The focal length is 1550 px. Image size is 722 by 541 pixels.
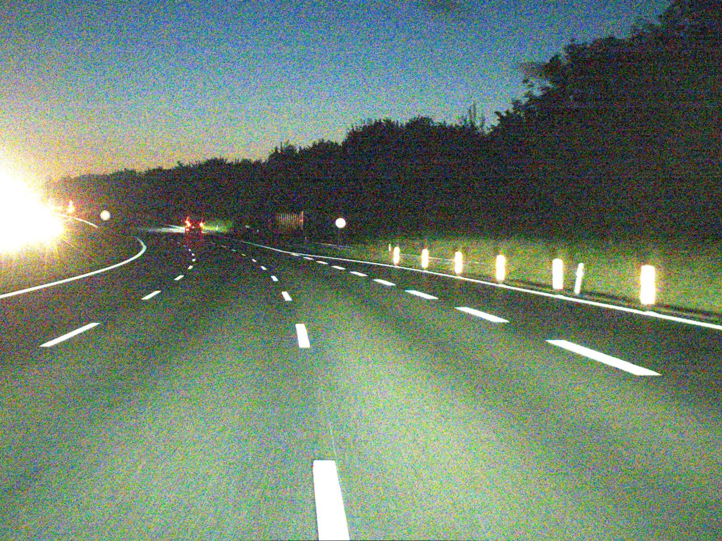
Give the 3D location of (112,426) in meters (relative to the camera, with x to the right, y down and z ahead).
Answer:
(-2.06, 1.28, 12.78)

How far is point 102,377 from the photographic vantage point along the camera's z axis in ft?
56.9

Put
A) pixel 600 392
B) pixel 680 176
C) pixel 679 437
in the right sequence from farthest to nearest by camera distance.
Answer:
pixel 680 176 → pixel 600 392 → pixel 679 437

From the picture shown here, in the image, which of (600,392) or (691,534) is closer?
(691,534)

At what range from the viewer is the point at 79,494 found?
9.34 m

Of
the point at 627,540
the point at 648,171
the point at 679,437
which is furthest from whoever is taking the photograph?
the point at 648,171

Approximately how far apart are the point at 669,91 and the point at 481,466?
51.7 meters

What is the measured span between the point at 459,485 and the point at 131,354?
11.2 m

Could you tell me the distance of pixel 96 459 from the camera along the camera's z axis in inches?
428

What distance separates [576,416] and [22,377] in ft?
21.7

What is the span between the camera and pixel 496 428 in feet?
42.4

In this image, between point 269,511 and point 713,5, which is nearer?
point 269,511

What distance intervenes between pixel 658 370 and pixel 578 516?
400 inches

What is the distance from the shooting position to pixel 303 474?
33.6 feet

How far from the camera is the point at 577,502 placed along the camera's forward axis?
9.12 metres

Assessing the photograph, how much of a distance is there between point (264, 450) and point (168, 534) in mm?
3420

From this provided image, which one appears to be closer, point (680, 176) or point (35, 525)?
point (35, 525)

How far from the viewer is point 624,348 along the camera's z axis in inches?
883

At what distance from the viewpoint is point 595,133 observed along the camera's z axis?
212ft

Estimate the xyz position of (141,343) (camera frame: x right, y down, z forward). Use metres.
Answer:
(-3.24, 1.07, 22.83)

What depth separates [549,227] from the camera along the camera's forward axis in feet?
229

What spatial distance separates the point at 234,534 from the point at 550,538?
1674 millimetres

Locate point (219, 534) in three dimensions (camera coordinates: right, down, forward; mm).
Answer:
(-742, 1384, 8153)
